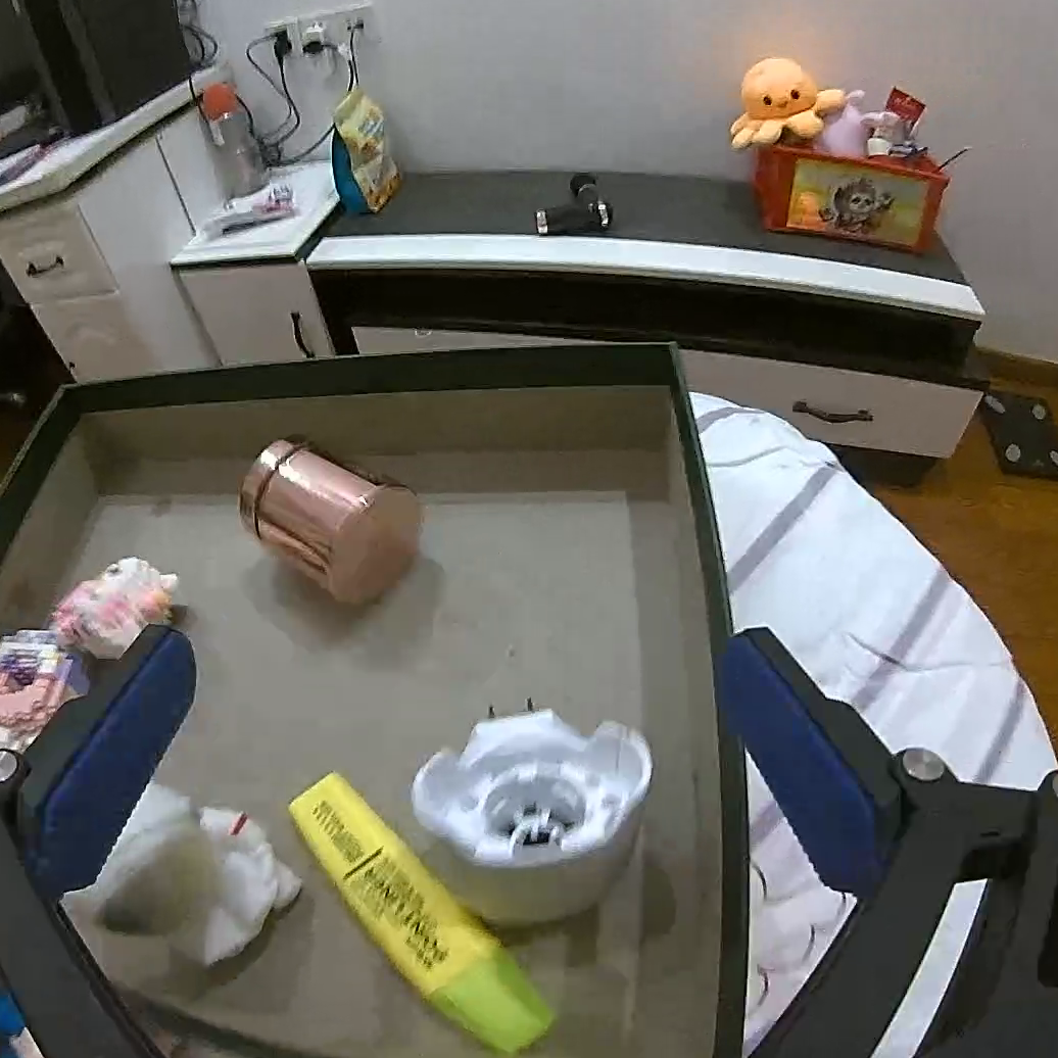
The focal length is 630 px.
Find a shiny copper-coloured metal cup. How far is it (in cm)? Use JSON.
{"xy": [330, 517], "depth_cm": 20.8}
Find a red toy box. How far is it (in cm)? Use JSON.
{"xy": [854, 200], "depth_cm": 83.1}
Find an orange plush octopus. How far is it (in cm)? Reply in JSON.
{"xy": [777, 98], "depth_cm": 79.3}
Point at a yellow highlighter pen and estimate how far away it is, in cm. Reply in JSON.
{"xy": [419, 910], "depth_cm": 14.0}
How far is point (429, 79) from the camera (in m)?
1.094
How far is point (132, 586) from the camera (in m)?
0.215
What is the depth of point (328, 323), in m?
1.169
